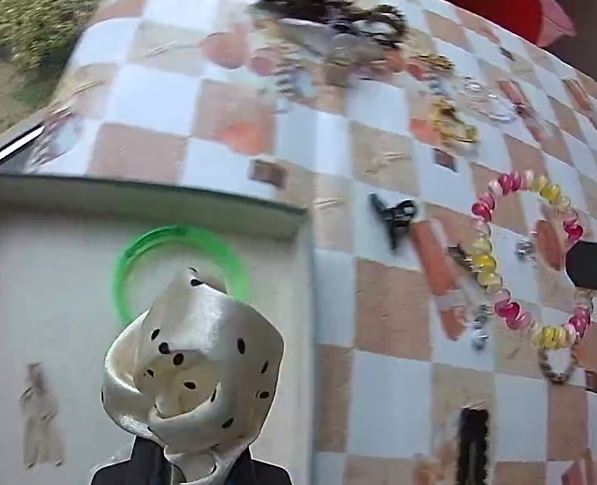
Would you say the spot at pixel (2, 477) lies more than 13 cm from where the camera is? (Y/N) Y
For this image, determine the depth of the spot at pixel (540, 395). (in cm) 33.8 cm
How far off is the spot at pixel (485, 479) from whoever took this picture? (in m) 0.282 m
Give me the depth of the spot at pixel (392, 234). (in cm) 34.4 cm
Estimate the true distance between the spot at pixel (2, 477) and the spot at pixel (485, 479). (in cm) 31.2 cm
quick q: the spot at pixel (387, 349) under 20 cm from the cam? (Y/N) N
